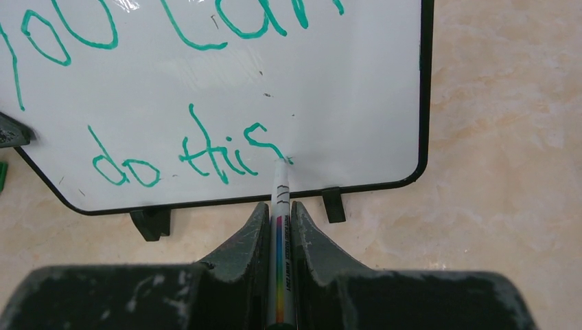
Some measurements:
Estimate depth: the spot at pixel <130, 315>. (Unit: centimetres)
3.0 centimetres.
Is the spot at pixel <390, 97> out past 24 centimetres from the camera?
No.
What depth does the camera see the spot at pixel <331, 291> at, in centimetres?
3.3 centimetres.
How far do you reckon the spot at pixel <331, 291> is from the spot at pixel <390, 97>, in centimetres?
15.7 centimetres.
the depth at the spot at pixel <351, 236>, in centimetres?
23.5 centimetres.
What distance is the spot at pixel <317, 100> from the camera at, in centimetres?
17.7 centimetres.
